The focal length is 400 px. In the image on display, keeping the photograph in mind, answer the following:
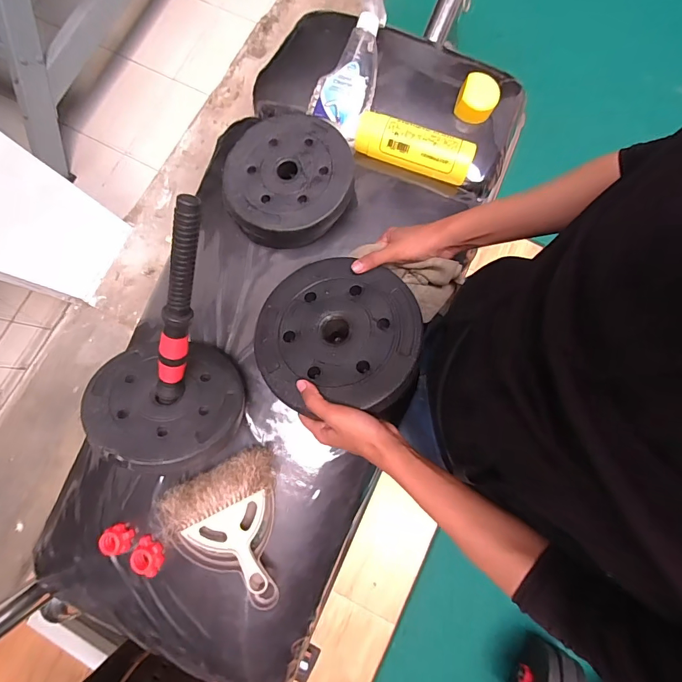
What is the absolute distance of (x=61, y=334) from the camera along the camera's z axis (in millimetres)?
1290

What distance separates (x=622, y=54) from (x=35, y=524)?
2.401m

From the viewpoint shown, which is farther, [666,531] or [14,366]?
[14,366]

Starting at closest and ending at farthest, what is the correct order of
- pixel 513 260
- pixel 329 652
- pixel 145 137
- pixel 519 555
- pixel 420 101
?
pixel 519 555, pixel 513 260, pixel 420 101, pixel 329 652, pixel 145 137

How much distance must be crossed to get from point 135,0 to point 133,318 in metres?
1.433

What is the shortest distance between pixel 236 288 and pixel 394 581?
3.278 feet

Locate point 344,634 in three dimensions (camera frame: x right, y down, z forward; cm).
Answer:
(1.0, 83.0, 112.1)

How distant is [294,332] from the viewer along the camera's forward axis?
1.489 ft

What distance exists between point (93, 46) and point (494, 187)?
5.843 ft

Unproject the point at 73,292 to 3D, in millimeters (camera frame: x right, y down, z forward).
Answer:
(-795, -144, 1175)

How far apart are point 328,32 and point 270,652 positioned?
99.7 cm

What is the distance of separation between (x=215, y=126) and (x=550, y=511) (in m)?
1.446

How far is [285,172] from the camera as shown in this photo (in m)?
0.562

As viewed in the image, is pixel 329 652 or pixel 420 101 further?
pixel 329 652

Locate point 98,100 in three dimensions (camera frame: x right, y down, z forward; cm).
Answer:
(-98.7, -97.8, 160.8)

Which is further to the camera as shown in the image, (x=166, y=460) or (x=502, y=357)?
(x=166, y=460)

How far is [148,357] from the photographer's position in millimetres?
547

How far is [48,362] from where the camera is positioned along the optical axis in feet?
4.117

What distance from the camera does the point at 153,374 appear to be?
0.531 metres

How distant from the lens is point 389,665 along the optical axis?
3.639 feet

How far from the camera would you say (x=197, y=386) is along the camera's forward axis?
53.2cm

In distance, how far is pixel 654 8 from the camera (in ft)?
4.356

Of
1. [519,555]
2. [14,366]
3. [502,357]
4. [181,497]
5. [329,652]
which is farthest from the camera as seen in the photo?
[14,366]
